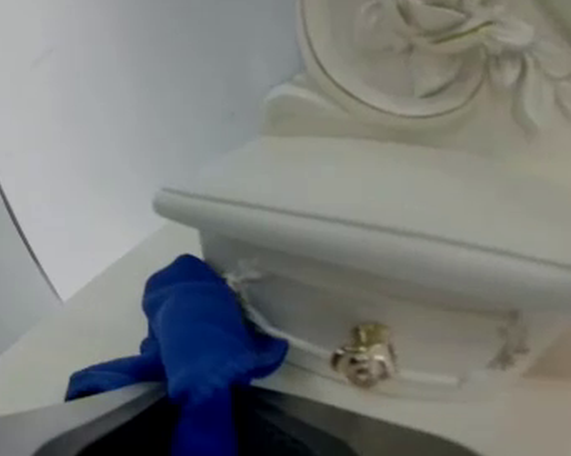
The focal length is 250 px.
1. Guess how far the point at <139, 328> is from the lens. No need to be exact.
About 5 inches
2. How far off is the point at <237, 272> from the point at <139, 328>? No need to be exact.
About 4 inches
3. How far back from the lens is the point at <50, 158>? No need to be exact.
About 12 inches
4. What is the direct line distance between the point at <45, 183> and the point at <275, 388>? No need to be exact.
About 22 inches
